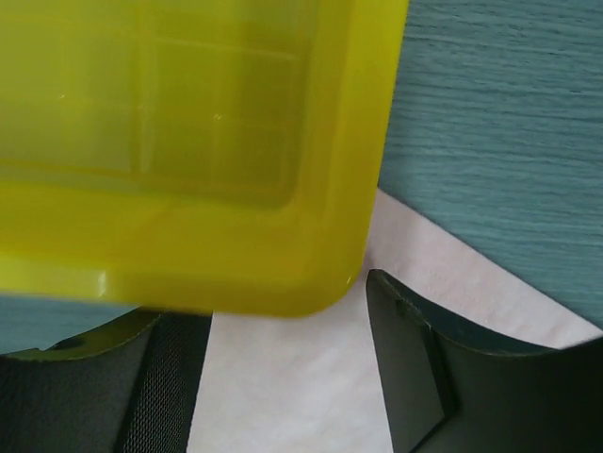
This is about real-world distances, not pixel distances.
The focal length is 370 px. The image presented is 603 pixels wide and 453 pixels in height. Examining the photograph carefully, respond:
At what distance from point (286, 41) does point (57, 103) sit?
90mm

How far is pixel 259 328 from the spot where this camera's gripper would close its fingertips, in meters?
0.038

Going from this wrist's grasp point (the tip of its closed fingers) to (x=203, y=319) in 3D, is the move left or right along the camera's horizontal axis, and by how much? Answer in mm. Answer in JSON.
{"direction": "left", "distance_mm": 31}

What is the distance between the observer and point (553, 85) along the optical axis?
0.144m

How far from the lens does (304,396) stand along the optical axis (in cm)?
18.0

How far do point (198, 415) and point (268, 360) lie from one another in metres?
0.048

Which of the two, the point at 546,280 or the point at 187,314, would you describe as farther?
the point at 546,280

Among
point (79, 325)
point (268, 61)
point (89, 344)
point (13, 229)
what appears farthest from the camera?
point (79, 325)

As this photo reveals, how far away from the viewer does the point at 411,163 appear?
15.1 centimetres

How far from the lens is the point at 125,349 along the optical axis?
7.0 cm

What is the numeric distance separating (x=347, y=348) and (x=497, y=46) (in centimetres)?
14.1

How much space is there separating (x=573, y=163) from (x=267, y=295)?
5.58 inches

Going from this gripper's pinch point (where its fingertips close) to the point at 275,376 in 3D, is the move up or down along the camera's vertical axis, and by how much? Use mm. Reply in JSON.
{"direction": "down", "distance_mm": 52}

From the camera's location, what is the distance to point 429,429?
0.270ft

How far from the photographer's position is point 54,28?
0.131m

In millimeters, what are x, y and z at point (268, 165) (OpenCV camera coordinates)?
(-14, -25, 148)

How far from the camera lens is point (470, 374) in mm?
63

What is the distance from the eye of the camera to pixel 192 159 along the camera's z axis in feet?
0.480

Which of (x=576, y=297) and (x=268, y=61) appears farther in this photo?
(x=576, y=297)

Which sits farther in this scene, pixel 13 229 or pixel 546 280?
pixel 546 280

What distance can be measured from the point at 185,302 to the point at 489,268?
133 mm

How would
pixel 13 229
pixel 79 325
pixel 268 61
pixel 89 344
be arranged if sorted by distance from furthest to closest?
pixel 79 325 > pixel 268 61 > pixel 13 229 > pixel 89 344

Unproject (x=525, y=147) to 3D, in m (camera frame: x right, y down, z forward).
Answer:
(0.091, -0.033, 0.150)

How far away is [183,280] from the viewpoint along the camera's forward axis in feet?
0.311

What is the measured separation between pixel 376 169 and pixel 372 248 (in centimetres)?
7.4

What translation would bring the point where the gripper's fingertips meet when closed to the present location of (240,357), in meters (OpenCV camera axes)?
(-0.026, 0.042, 0.024)

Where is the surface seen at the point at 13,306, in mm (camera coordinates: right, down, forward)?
(-128, 34, 162)
